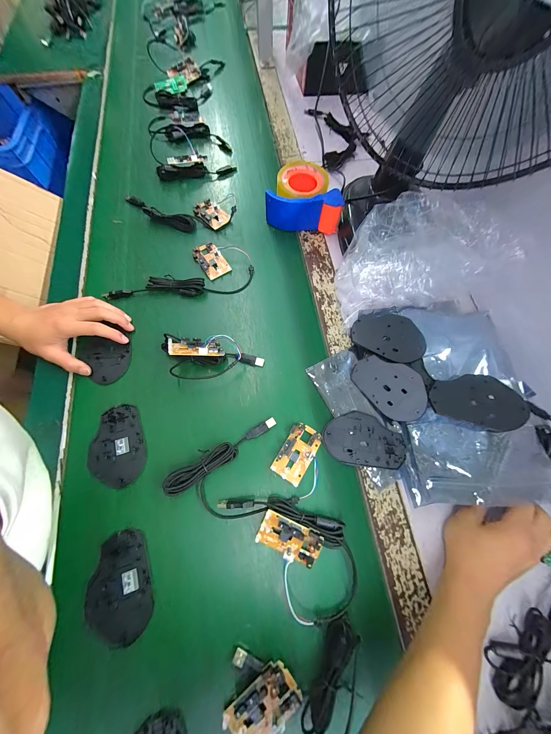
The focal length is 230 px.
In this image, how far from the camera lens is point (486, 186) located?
310 millimetres

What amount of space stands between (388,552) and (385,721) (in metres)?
0.131

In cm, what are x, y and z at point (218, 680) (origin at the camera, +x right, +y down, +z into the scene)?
(-6.3, 35.1, 26.0)

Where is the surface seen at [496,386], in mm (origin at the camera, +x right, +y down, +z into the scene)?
(302, 26, 318)

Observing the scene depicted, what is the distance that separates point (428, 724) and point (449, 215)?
551mm

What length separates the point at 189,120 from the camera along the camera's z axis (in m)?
0.565

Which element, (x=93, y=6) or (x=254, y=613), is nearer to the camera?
(x=254, y=613)

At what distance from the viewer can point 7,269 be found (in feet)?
1.499

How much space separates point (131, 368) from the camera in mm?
376

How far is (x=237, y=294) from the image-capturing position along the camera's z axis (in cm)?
42.0

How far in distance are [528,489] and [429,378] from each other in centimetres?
17.9

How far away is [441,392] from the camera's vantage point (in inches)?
12.87

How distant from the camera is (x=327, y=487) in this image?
34.7 cm

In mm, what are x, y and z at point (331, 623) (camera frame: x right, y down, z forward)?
(65, 298, 270)

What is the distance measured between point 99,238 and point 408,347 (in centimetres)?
62.1

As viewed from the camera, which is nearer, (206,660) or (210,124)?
(206,660)

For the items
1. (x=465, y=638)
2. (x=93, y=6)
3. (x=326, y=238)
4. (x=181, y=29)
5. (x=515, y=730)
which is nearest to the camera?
(x=465, y=638)

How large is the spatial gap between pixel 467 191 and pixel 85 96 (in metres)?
0.966

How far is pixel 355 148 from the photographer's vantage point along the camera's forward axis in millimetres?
557

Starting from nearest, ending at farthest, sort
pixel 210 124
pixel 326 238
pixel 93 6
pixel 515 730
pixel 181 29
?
pixel 515 730, pixel 326 238, pixel 210 124, pixel 181 29, pixel 93 6

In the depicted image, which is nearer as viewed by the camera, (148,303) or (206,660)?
(206,660)

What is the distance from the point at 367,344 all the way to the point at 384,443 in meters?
0.152

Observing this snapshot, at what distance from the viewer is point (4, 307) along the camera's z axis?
32.4 cm
